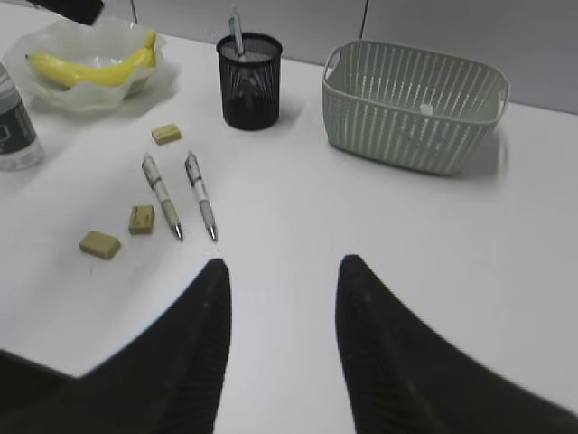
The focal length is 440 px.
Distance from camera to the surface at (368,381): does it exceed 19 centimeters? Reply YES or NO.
NO
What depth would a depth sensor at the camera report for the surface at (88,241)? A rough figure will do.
42 centimeters
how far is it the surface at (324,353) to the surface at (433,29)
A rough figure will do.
48 centimeters
